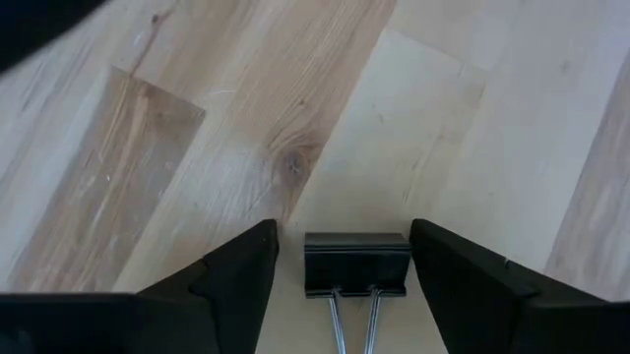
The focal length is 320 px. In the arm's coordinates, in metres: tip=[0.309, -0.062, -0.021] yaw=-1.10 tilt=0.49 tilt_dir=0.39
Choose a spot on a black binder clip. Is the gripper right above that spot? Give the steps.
Black binder clip: at (356, 261)
Where the gripper would land: (346, 235)
Gap right in the image ~ 0.000 m
Gap up in the image ~ -0.006 m
Image right, in the arm's axes = (cos(yaw), sin(yaw)) = (cos(-1.10), sin(-1.10)) = (0.454, -0.891)
Image up, in the arm's axes = (-sin(yaw), cos(yaw)) = (0.891, 0.454)
Move = gap right * image right + gap up * image up = 0.000 * (0.454, -0.891) + (-0.006) * (0.891, 0.454) = (-0.005, -0.003) m
Target = tip + move = (0.309, -0.062) + (-0.005, -0.003) = (0.304, -0.065) m
Distance to move = sqrt((-0.005)**2 + (-0.003)**2) = 0.006 m
Lined up (within 0.02 m)? 0.006 < 0.02, so yes
